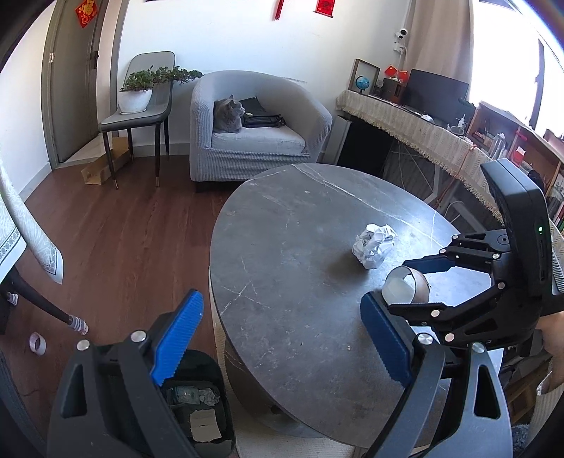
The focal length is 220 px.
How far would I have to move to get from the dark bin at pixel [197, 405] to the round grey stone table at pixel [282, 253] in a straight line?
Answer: ~21.4 inches
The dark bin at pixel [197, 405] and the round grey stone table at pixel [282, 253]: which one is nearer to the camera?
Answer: The round grey stone table
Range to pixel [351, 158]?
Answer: ~61.1 inches
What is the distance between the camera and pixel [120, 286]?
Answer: ~25.1 inches
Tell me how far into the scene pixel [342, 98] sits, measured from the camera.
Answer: ~56.5 inches
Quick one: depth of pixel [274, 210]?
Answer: ~10.6 inches
